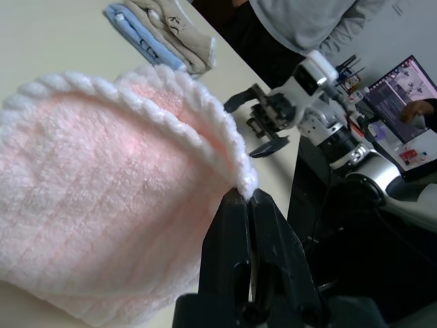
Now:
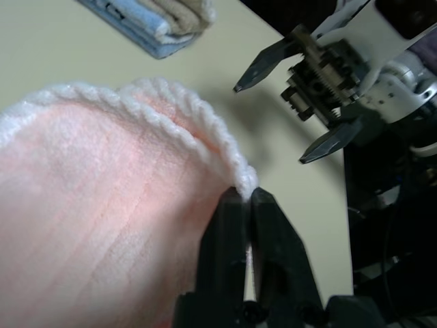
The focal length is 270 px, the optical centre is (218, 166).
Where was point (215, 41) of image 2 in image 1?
[213, 79]
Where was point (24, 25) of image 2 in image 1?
[100, 54]
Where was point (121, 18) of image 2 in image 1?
[156, 57]
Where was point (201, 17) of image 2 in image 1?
[207, 64]
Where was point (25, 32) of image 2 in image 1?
[101, 58]
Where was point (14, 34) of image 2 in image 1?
[95, 59]
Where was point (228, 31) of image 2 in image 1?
[223, 73]
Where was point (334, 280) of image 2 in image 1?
hidden
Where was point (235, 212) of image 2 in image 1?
on the gripper
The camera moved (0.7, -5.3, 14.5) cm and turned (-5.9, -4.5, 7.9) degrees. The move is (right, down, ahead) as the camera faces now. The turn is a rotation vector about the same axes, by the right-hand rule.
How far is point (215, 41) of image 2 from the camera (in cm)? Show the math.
Match in image 1: (213, 79)
Lens distortion: small
Without the rotation = (213, 79) rotated by (5.9, 4.5, -7.9) degrees = (220, 47)
Shift in y = 47 − 41 = 6 px, too small to triangulate
Depth ≈ 40.4 cm
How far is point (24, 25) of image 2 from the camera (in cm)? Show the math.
Match in image 1: (100, 54)
Lens distortion: small
Without the rotation = (100, 54) rotated by (5.9, 4.5, -7.9) degrees = (104, 41)
Shift in x = 104 − 24 = 80 px
Pixels from centre = 104 − 218 = -114 px
Depth = (focal length × move right − pixels from centre × move ahead) / shift = (270 × 0.7 − (-114) × 14.5) / 80 = (189 − (-1653)) / 80 = 1842 / 80 = 23.0 cm
